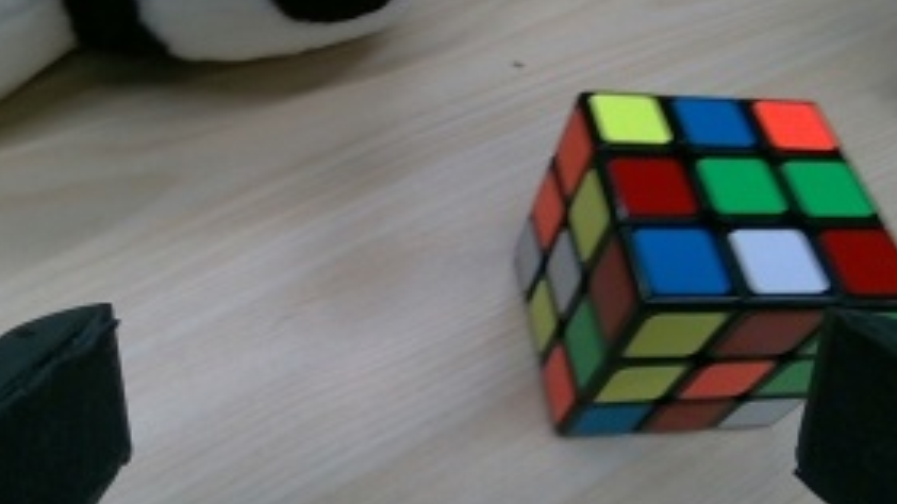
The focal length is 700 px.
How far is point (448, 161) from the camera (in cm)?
21.5
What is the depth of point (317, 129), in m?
0.22
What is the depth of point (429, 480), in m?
0.16
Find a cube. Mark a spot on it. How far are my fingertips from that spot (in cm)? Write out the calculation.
Where the fingertips would meet: at (457, 339), depth: about 11.4 cm
Cube: at (707, 259), depth: about 12.7 cm
Forward = object depth - fingertip depth = 12.7 - 11.4 = 1.3 cm
Right of the fingertips: about 4.7 cm
Down from the fingertips: about -1.4 cm
Total distance = sqrt(forward^2 + right^2 + down^2) = sqrt(1.3^2 + 4.7^2 + (-1.4)^2) = 5.1 cm
